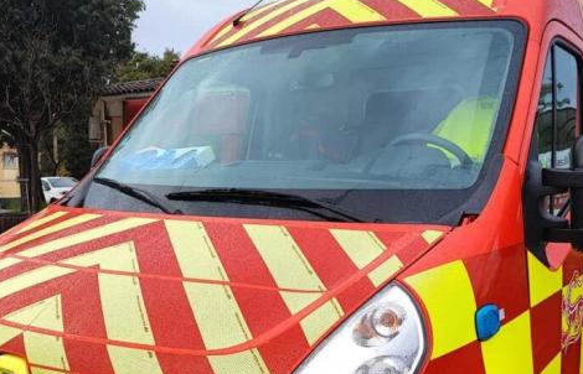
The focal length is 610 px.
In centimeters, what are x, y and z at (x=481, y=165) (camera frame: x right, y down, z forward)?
(60, -7, 189)

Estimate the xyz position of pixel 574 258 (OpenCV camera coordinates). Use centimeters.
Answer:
(112, 28, 235)

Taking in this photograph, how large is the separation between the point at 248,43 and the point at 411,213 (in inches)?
55.0

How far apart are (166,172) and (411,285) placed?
49.9 inches

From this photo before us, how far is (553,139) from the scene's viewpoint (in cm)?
235

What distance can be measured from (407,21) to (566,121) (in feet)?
2.57

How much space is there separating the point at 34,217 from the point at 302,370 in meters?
1.68

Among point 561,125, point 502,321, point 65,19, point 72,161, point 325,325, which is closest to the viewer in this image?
point 325,325

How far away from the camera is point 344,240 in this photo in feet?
5.56

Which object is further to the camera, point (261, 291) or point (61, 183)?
point (61, 183)

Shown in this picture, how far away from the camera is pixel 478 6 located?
92.4 inches

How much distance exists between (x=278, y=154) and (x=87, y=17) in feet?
56.6

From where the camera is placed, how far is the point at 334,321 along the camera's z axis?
141 centimetres

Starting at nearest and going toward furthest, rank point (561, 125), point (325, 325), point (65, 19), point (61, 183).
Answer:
1. point (325, 325)
2. point (561, 125)
3. point (65, 19)
4. point (61, 183)

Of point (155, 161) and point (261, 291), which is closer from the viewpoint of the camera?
point (261, 291)

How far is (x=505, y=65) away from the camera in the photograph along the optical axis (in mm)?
2129

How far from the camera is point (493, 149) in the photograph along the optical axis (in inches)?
75.4

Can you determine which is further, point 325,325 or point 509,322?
point 509,322

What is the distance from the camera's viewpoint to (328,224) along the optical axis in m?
1.79

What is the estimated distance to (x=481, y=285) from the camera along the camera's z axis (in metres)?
1.62

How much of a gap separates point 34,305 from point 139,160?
102cm

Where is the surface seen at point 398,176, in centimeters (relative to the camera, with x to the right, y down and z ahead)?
(35, -3, 199)

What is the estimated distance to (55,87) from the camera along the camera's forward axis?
18.3 meters
